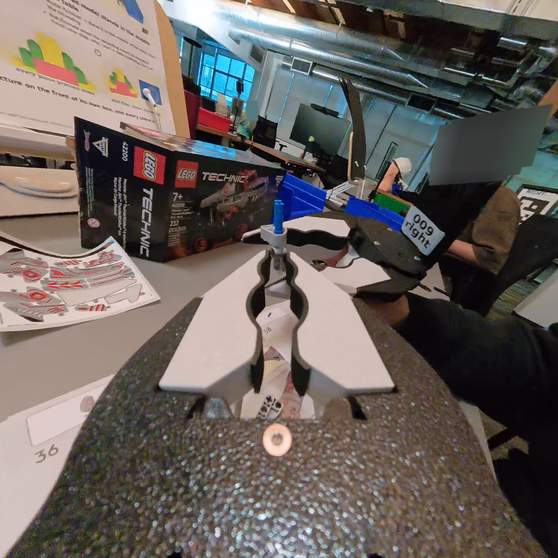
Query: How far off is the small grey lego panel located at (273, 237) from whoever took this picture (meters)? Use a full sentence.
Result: In this image, the depth of the small grey lego panel located at (273, 237) is roughly 0.139 m.
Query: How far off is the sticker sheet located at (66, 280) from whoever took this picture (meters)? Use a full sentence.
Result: In this image, the depth of the sticker sheet located at (66, 280) is roughly 0.234 m.
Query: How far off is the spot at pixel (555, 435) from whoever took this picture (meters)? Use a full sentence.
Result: In this image, the depth of the spot at pixel (555, 435) is roughly 0.222 m.
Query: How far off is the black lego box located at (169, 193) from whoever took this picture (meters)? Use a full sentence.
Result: In this image, the depth of the black lego box located at (169, 193) is roughly 0.267 m.
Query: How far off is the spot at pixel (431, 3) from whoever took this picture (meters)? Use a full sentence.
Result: In this image, the depth of the spot at pixel (431, 3) is roughly 2.559 m.
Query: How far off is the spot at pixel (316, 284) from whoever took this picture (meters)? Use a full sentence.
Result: In this image, the depth of the spot at pixel (316, 284) is roughly 0.105 m.
